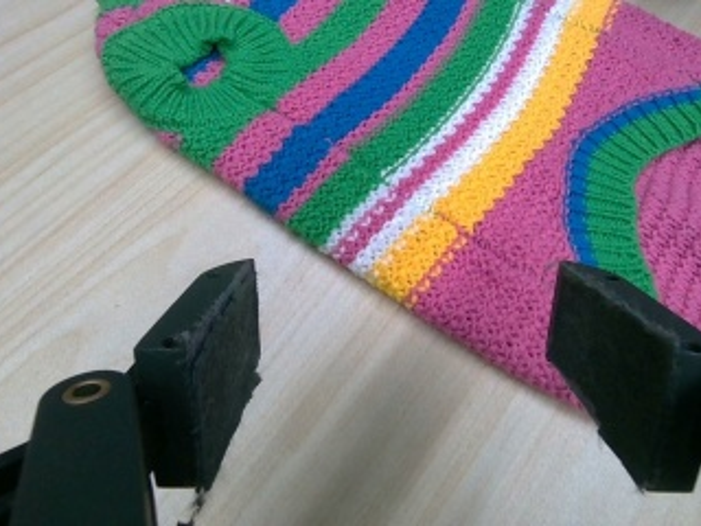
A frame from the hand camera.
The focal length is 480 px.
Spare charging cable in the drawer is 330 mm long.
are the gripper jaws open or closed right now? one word Open
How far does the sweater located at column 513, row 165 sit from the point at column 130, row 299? ~5.1 inches.
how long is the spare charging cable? The spare charging cable is 330 mm long.
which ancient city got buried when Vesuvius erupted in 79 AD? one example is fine Pompeii
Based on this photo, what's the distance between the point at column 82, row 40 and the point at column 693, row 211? ~9.0 inches.
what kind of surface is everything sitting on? A pale wood-grain surface
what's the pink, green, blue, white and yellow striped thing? It's a knitted garment that looks like a small sweater.
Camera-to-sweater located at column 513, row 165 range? ~6.3 inches.
